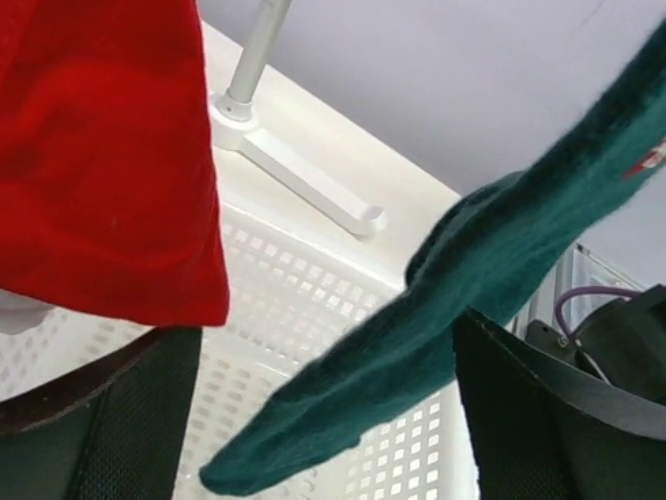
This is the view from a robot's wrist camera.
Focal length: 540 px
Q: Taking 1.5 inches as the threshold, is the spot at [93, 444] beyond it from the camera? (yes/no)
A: yes
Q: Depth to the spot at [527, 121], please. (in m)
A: approximately 0.656 metres
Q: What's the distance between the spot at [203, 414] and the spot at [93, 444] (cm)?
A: approximately 27.3 centimetres
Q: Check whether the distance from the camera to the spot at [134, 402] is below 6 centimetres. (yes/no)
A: no
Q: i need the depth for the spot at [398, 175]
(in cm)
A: approximately 63.8 centimetres
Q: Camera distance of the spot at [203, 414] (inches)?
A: approximately 13.5 inches
